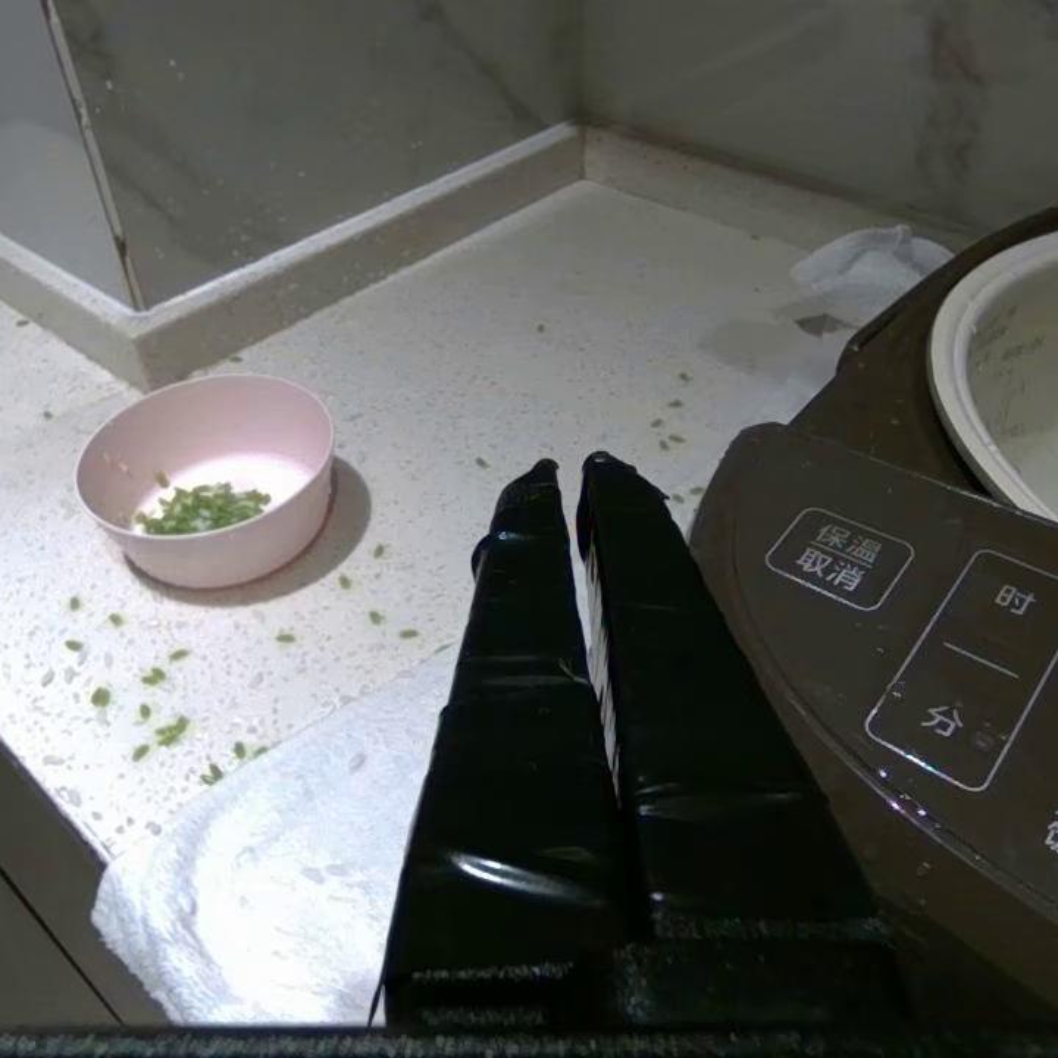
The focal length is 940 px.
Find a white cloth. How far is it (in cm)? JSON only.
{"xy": [241, 908], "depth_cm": 31.4}
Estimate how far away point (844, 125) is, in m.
0.620
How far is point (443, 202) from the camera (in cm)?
65.7
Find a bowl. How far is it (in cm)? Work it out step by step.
Position in the image: (228, 428)
Edges: (77, 481), (329, 481)
Size in pixels = 329 − 77 = 252 px
Actual size ≈ 12.0 cm
Distance from the camera = focal length × actual size ÷ size in pixels = 940 × 12.0 ÷ 252 = 44.8 cm
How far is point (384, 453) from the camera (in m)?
0.503
